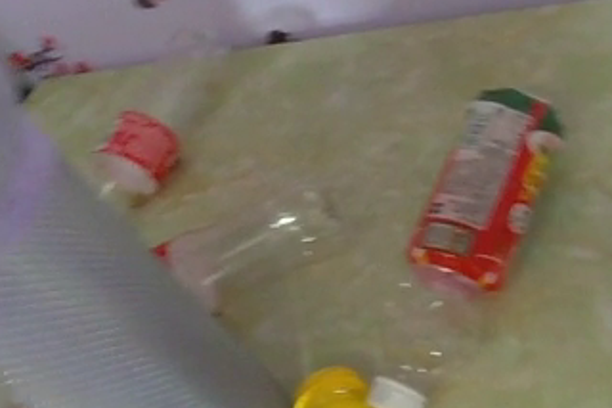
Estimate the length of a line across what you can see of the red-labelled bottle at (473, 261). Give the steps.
Real span ≈ 6.0 cm
Edge pixels: (413, 235), (508, 276)
Apparent span = √((508 − 413)² + (276 − 235)²) = 103 px
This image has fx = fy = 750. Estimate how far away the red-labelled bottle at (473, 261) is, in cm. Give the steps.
Depth = focal length × real span ÷ apparent span = 750 × 6.0 ÷ 103 = 43.7 cm
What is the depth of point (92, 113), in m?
0.807
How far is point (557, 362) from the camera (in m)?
0.416
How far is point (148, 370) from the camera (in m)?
0.293
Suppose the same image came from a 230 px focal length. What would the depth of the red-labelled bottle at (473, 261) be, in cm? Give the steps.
Depth = focal length × real span ÷ apparent span = 230 × 6.0 ÷ 103 = 13.4 cm
